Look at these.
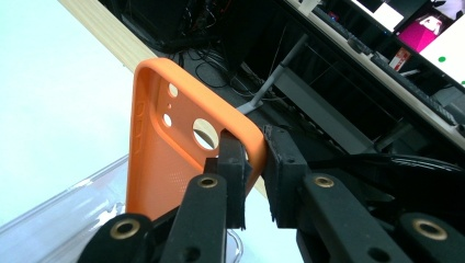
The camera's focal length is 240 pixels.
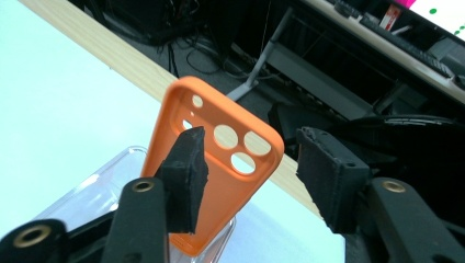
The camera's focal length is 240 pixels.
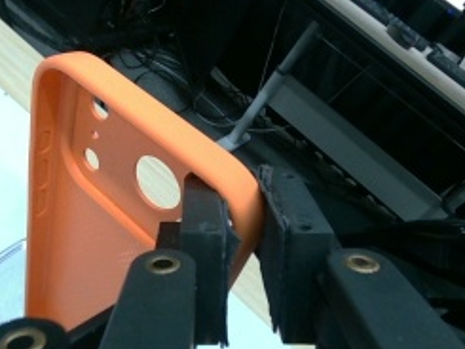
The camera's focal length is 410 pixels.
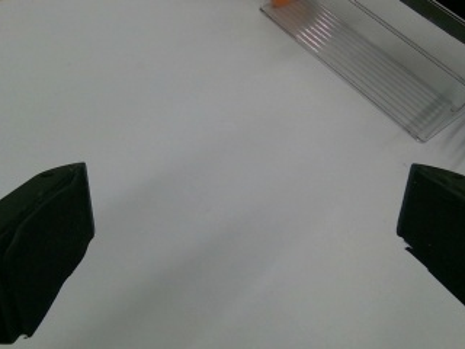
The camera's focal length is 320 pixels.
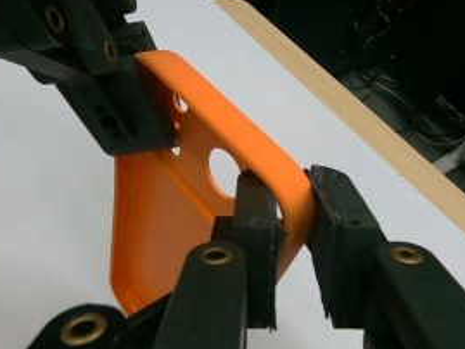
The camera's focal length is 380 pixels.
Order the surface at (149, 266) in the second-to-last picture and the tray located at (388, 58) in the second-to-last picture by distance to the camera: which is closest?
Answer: The surface at (149, 266) in the second-to-last picture
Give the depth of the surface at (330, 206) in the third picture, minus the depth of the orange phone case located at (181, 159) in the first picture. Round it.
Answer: 81 centimetres
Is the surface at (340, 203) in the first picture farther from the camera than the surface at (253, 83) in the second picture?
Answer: No
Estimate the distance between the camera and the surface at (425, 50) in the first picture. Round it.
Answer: About 111 centimetres
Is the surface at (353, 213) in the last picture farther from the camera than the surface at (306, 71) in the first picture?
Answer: No
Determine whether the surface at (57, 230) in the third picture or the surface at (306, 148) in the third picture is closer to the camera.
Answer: The surface at (57, 230) in the third picture
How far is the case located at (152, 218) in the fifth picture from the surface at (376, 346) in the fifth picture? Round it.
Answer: About 11 centimetres
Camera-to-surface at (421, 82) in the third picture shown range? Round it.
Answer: About 85 centimetres
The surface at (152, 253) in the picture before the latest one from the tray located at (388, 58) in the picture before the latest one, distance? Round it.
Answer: About 37 centimetres
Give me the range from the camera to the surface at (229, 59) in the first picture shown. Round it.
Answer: About 173 centimetres
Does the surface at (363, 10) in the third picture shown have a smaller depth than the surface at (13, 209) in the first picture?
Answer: No
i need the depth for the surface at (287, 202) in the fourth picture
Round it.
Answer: About 26 centimetres
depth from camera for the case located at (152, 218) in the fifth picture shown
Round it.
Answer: About 16 centimetres
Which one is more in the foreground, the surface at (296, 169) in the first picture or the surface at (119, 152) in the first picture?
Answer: The surface at (296, 169) in the first picture
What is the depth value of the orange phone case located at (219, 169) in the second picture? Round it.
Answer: About 16 centimetres
